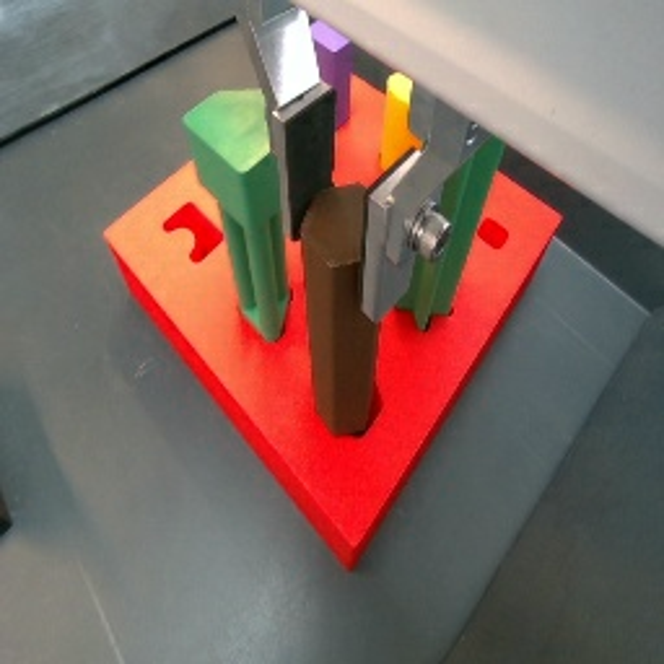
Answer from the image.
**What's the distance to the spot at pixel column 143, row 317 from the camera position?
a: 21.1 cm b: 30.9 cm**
b

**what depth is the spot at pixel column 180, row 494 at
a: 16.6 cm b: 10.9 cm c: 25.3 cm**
c

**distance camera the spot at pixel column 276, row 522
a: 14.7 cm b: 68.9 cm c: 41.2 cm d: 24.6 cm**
d

